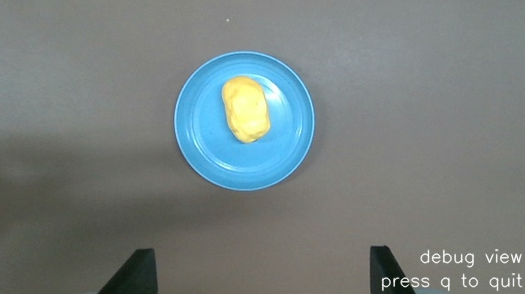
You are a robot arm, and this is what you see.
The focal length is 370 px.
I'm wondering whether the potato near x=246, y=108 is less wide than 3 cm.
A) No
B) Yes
A) No
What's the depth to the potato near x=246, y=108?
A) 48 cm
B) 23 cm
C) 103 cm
A) 48 cm
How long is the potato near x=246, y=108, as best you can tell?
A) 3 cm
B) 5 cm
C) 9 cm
C) 9 cm
